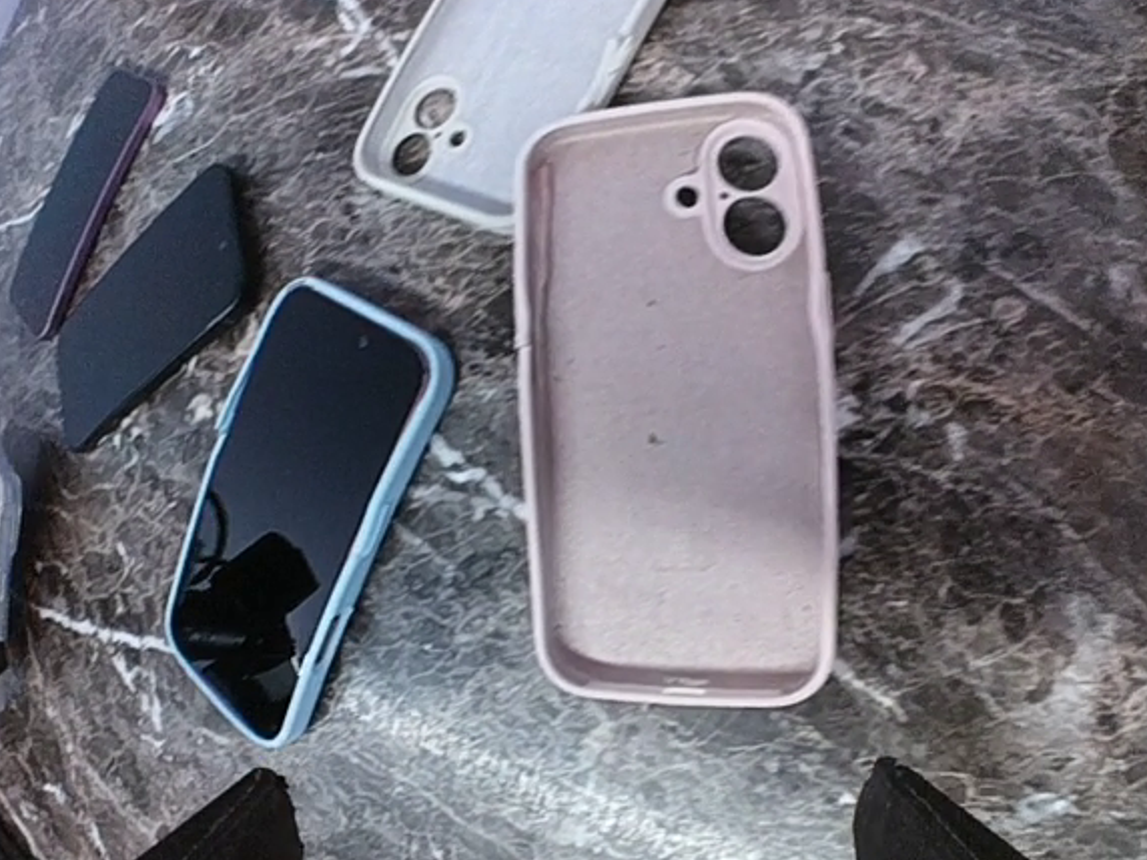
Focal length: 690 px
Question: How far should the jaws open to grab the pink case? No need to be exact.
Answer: 75 mm

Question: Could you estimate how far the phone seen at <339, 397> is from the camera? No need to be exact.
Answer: 198 mm

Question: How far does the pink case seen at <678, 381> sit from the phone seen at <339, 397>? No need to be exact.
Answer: 101 mm

